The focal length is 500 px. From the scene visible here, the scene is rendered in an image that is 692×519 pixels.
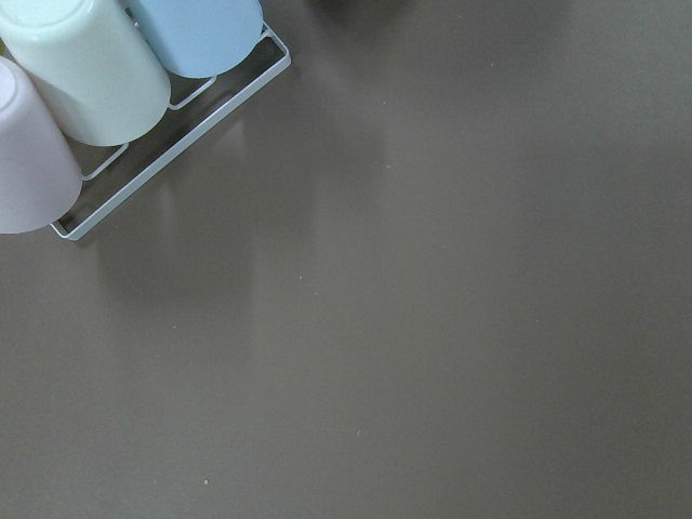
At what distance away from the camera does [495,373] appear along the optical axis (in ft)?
1.236

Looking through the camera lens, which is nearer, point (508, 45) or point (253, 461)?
point (253, 461)

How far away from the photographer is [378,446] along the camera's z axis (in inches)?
14.68

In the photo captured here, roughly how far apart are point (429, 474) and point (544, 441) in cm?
8.8

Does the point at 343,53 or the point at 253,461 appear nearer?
the point at 253,461

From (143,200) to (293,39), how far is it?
0.583 feet

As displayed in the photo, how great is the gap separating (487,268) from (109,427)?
31.0 cm

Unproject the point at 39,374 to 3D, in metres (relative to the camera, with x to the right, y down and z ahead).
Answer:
(-0.235, 0.086, 0.385)

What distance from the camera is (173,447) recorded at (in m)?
0.376

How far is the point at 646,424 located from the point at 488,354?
0.412ft

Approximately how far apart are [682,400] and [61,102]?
461 millimetres

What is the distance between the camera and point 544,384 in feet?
1.230

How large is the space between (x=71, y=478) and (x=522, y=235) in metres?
0.388

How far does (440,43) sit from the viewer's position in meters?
0.406

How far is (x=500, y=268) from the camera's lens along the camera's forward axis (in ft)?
1.263

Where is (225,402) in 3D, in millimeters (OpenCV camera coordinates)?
(-91, 106, 379)

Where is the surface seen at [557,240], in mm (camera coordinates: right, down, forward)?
(162, -17, 386)

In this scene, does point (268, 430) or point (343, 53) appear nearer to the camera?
point (268, 430)

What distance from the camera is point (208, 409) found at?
37.9cm

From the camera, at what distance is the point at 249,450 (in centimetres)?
37.5

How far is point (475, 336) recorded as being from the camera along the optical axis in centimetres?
38.0
